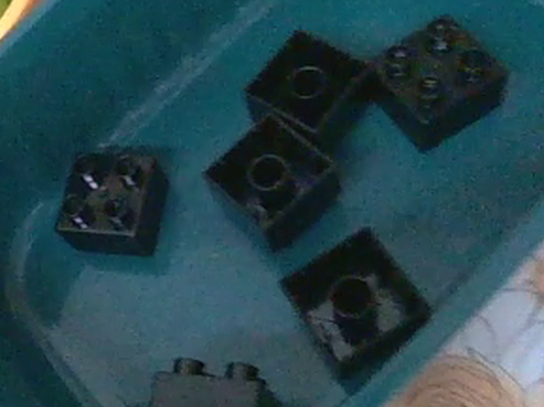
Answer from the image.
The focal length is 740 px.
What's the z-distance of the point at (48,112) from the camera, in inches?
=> I'd estimate 10.1 inches.
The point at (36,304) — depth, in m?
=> 0.257 meters.
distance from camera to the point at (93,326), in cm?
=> Somewhere near 25.0 centimeters.
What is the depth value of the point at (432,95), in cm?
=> It's about 24.4 centimeters away.
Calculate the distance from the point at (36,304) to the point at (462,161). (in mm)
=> Somewhere around 155 millimeters.
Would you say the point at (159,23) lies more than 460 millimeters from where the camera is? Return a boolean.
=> false
